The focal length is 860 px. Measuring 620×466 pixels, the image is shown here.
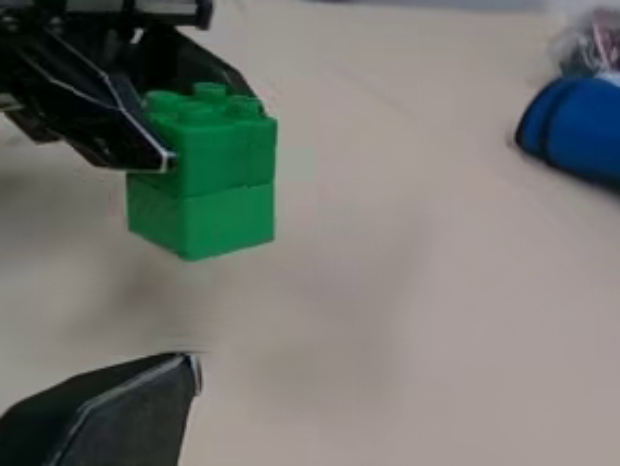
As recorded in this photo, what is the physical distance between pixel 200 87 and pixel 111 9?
0.181 feet

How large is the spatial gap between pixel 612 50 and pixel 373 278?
1.404 feet

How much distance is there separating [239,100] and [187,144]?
0.028 metres

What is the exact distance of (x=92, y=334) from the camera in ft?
0.953

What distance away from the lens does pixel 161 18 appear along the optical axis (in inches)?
12.60

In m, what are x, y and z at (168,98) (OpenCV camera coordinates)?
(-0.041, -0.039, 0.266)

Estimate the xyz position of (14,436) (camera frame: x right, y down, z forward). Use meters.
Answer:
(-0.024, 0.017, 0.074)

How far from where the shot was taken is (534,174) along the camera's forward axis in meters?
0.496

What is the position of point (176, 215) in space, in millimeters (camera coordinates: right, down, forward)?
(-39, -5, 267)

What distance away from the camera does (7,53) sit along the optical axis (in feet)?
0.942

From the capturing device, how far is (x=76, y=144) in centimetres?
27.2

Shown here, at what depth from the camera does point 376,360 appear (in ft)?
0.982

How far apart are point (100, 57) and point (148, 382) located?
0.243 m

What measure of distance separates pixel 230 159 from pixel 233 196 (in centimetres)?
1.2

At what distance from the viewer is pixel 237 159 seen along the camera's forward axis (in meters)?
0.268

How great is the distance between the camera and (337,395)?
0.278m

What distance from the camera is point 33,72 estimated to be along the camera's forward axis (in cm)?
28.0
